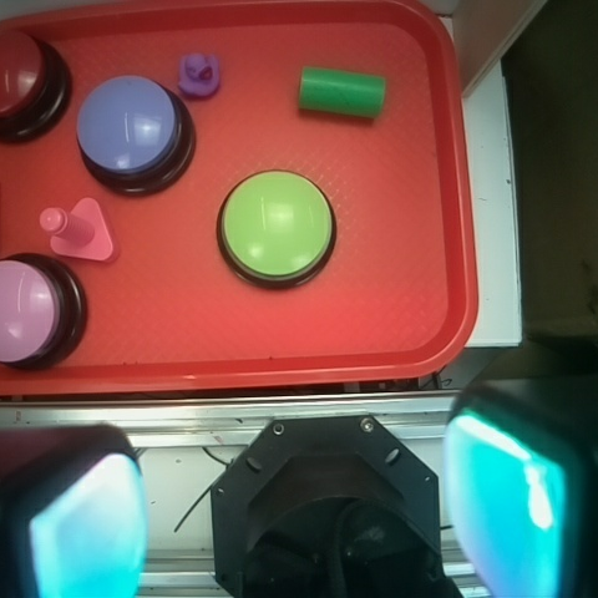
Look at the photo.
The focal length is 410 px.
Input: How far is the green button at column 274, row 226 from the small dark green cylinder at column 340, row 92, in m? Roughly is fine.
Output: 0.11 m
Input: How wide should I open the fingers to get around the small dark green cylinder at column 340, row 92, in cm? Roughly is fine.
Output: 3 cm
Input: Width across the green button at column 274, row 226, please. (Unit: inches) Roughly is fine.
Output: 3 in
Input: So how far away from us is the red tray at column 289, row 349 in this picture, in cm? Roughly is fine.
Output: 30 cm
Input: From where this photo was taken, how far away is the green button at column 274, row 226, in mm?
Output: 276 mm
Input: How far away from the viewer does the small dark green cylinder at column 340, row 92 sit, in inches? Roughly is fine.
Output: 11 in
